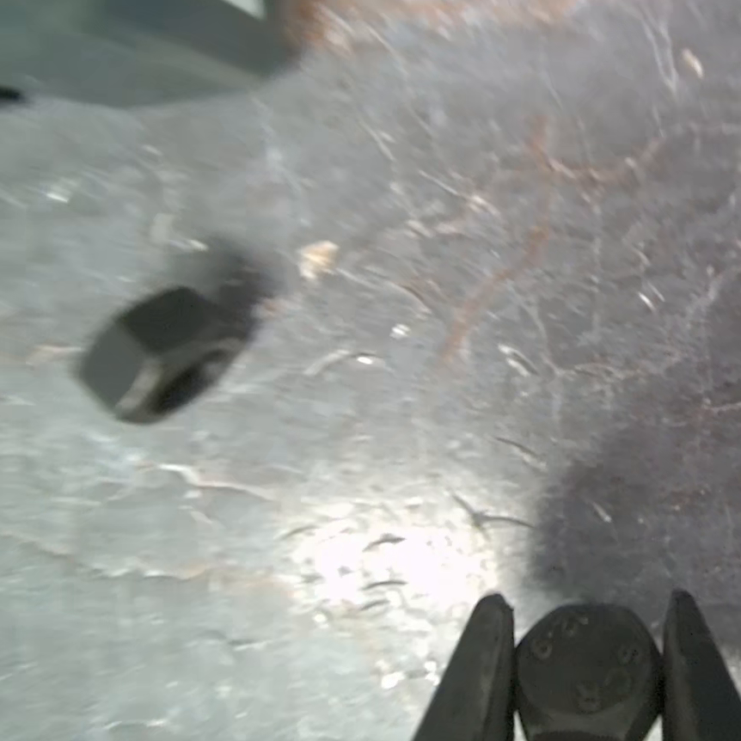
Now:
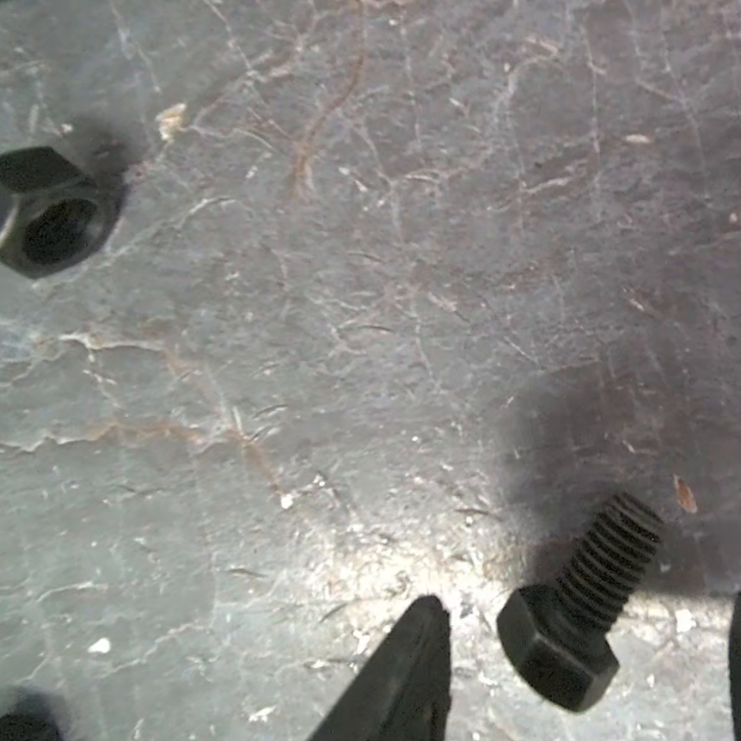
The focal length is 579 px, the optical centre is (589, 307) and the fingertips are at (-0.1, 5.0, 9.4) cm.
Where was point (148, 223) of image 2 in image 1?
[274, 363]
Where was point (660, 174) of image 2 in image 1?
out of view
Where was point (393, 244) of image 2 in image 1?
[549, 438]
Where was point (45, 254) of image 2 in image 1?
[167, 406]
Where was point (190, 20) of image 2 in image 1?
[352, 152]
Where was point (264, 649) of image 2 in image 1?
out of view
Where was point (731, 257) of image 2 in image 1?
out of view
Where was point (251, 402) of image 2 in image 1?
[364, 573]
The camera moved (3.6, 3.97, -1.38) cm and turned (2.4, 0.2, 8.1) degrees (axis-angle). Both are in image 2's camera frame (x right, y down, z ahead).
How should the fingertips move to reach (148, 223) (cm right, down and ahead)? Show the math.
Same point in image 1: (274, 363)
Lens distortion: small
Corrected for the turn = (274, 363) rotated by (-2.4, -0.2, -8.1) degrees = (282, 432)
Parallax in y = 432 − 223 = 209 px
Pixels from centre = 432 − 307 = 125 px
Depth = (focal length × move down − pixels from centre × move ahead) / parallax = (579 × 3.97 − 125 × (-1.38)) / 209 = (2298.63 − (-172.5)) / 209 = 2471.13 / 209 = 11.8 cm
Right of the camera = (x − centre x) × depth / focal length = (148 − 589) × 11.8 / 579 = -9.0 cm
Down from the camera = (y − centre y) × depth / focal length = (223 − 307) × 11.8 / 579 = -1.7 cm
Offset = (right, down, depth) − fingertips = (-9.0, -1.7, 11.8) − (-0.1, 5.0, 9.4) = (-8.9, -6.7, 2.4) cm
Would the fingertips close on that exact spot? no
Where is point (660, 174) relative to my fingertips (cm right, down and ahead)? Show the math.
Same point in image 1: out of view, so can't triangulate
Depth by eye ≈ 11.3 cm
Right of the camera ≈ 1.4 cm
Down from the camera ≈ -2.4 cm
Offset = (right, down, depth) − fingertips = (1.4, -2.4, 11.3) − (-0.1, 5.0, 9.4) = (1.5, -7.4, 1.9) cm
Would the fingertips close on that exact spot? no
